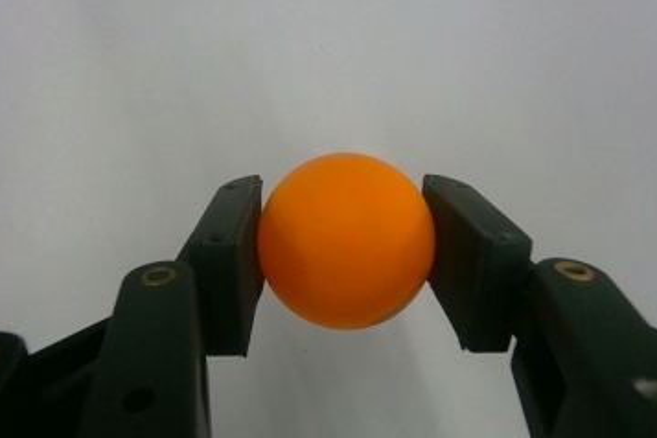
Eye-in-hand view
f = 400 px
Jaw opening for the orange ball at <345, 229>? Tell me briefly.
The orange ball at <345, 229> measures 1.6 inches across.
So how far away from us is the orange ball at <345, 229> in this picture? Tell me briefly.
Measured from the camera, the orange ball at <345, 229> is 3.5 inches away.
